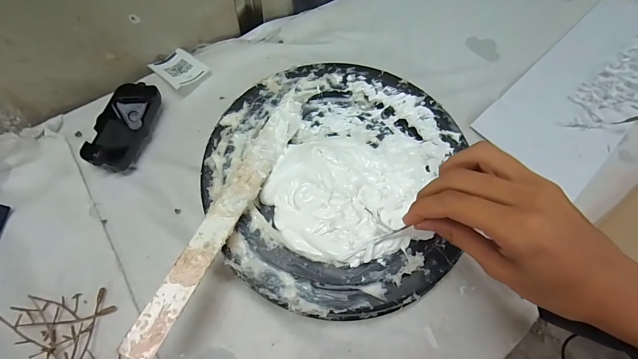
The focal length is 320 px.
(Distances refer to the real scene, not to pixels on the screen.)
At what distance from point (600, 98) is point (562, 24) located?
0.157m

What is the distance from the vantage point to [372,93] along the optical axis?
0.361 meters

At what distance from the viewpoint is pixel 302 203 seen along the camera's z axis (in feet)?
0.961

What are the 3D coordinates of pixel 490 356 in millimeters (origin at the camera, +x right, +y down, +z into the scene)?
(153, 158, 282)

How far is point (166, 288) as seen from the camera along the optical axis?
234mm

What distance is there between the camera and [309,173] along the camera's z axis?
1.005ft

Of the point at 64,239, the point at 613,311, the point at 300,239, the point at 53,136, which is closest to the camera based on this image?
the point at 613,311

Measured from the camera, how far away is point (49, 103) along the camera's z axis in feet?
1.283

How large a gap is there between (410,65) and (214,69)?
0.275 metres

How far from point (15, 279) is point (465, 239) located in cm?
40.5

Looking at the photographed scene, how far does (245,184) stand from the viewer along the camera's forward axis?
0.958ft

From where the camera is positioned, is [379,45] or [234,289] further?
[379,45]

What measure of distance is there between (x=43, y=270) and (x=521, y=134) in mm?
556

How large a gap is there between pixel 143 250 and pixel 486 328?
341 millimetres

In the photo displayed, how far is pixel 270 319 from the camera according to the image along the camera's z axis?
29.1 cm

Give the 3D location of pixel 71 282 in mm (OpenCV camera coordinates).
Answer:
(-238, 99, 303)

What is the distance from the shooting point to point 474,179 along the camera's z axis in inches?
8.41

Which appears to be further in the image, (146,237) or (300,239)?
(146,237)

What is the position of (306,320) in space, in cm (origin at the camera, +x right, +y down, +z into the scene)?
(-1.2, 13.2, 29.4)

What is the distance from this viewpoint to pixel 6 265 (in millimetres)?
306

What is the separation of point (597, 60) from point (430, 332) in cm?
47.6

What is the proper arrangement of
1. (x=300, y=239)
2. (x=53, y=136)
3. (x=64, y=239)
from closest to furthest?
(x=300, y=239) → (x=64, y=239) → (x=53, y=136)

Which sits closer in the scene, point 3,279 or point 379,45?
point 3,279
